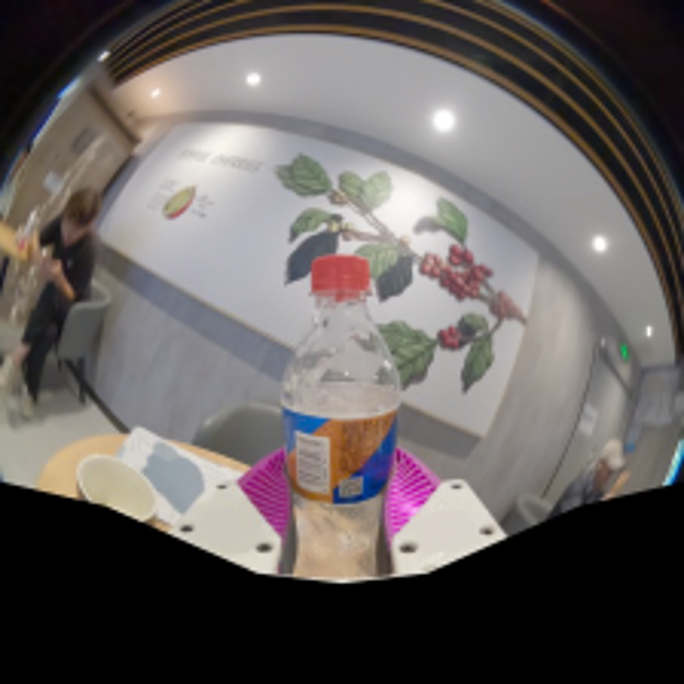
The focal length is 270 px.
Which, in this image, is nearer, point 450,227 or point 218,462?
point 218,462

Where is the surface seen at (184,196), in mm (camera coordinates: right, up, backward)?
(-965, 883, -1243)

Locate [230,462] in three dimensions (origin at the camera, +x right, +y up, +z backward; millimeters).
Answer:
(-219, -239, -453)

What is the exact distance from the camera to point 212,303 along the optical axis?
47.48 inches

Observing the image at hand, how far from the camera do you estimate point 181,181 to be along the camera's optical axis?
1.251m

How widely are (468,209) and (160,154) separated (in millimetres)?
2258

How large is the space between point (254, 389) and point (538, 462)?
1819mm

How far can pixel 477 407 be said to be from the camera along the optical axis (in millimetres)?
1220

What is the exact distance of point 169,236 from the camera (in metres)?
1.224

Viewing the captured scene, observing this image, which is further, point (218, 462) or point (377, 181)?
point (377, 181)

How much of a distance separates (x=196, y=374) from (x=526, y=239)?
2120mm

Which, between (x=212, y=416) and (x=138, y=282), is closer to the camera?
(x=212, y=416)

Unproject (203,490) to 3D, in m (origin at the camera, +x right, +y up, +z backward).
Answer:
(-0.211, -0.226, -0.316)

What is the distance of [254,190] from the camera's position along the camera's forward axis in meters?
1.253

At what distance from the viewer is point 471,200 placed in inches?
52.07

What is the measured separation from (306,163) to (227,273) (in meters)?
0.776

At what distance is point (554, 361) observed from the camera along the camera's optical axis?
130.1 cm

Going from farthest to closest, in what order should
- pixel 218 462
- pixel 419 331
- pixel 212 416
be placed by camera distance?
pixel 419 331 → pixel 212 416 → pixel 218 462

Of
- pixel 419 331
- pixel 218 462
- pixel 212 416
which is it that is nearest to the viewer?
pixel 218 462

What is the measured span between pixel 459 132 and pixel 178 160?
1815 mm

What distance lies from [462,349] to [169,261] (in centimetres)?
163.7

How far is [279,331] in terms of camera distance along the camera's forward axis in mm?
1206

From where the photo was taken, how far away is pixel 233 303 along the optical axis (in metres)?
1.208
